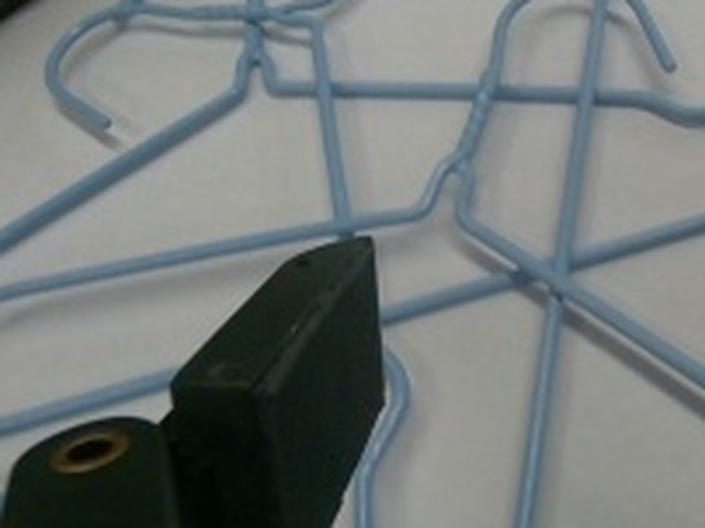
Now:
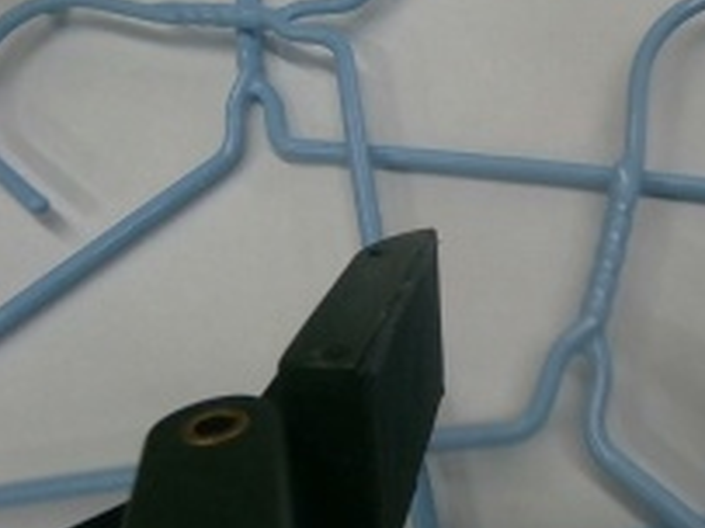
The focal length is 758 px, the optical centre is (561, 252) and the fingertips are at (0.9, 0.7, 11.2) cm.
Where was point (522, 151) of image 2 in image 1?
[430, 81]
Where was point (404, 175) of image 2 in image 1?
[353, 100]
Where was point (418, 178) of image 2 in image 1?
[362, 101]
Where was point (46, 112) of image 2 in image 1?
[109, 80]
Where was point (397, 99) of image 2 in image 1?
[351, 59]
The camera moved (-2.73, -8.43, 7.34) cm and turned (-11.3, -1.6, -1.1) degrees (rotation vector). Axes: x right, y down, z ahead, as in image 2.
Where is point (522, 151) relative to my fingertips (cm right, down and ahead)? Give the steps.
Same point in image 1: (430, 81)
Lens distortion: small
Corrected for the turn = (430, 81) rotated by (11.3, 1.6, 1.1) degrees = (449, -87)
Disparity in y = -87 - 151 = -238 px
Pixels from centre = -87 - 252 = -339 px
Depth = (focal length * move down - pixels from centre * move ahead) / disparity = (758 * (-8.43) - (-339) * 7.34) / (-238) = (-6389.94 - (-2488.26)) / (-238) = -3901.68 / (-238) = 16.4 cm
Right of the camera = (x - centre x) * depth / focal length = (522 - 561) * 16.4 / 758 = -0.8 cm
Down from the camera = (y - centre y) * depth / focal length = (151 - 252) * 16.4 / 758 = -2.2 cm
Offset = (right, down, depth) - fingertips = (-0.8, -2.2, 16.4) - (0.9, 0.7, 11.2) = (-1.7, -2.9, 5.2) cm
Is that point where the fingertips would close? no
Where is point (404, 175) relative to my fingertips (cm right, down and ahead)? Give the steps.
Same point in image 1: (353, 100)
Lens distortion: small
Corrected for the turn = (353, 100) rotated by (11.3, 1.6, 1.1) degrees = (368, -66)
Disparity in y = -66 - 175 = -241 px
Pixels from centre = -66 - 252 = -318 px
Depth = (focal length * move down - pixels from centre * move ahead) / disparity = (758 * (-8.43) - (-318) * 7.34) / (-241) = (-6389.94 - (-2334.12)) / (-241) = -4055.82 / (-241) = 16.8 cm
Right of the camera = (x - centre x) * depth / focal length = (404 - 561) * 16.8 / 758 = -3.5 cm
Down from the camera = (y - centre y) * depth / focal length = (175 - 252) * 16.8 / 758 = -1.7 cm
Offset = (right, down, depth) - fingertips = (-3.5, -1.7, 16.8) - (0.9, 0.7, 11.2) = (-4.4, -2.4, 5.6) cm
Is that point where the fingertips would close? no
